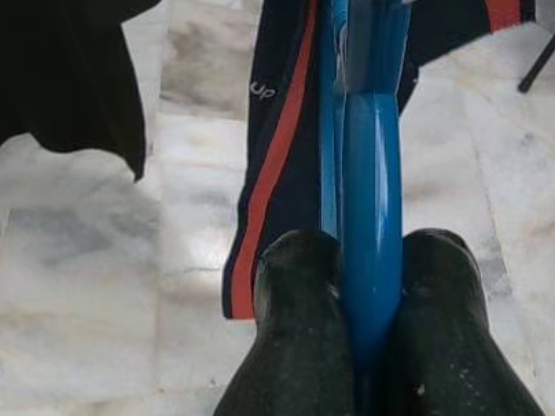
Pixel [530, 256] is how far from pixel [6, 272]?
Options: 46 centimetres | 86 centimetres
86 centimetres
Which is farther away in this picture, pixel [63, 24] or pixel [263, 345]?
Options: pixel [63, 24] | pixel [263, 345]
pixel [63, 24]
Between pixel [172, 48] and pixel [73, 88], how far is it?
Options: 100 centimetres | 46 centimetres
46 centimetres
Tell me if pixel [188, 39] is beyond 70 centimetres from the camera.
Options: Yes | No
Yes
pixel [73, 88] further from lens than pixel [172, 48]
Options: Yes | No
No
